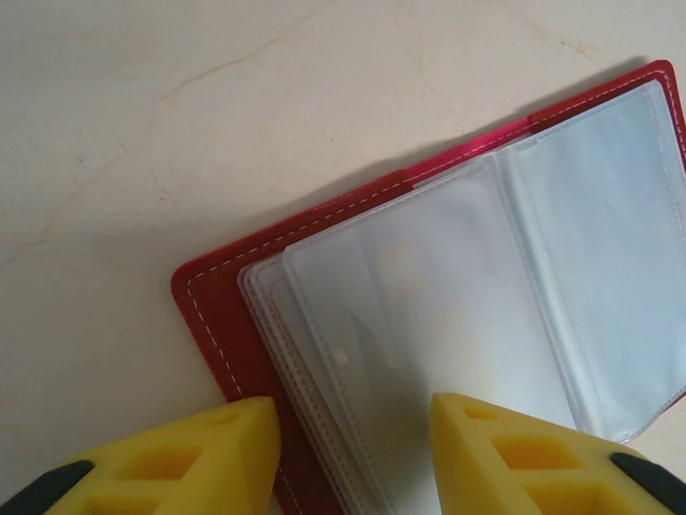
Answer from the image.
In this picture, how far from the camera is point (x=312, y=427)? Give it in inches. Estimated at 3.7 in.
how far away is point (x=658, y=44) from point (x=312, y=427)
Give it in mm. Roughly 159 mm in a straight line.
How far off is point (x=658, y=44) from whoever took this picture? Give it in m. 0.136 m, roughly.
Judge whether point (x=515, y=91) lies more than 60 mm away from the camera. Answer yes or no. Yes
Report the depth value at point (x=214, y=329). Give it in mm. About 88 mm from the camera.
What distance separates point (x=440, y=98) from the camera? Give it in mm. It's roughly 108 mm from the lens.
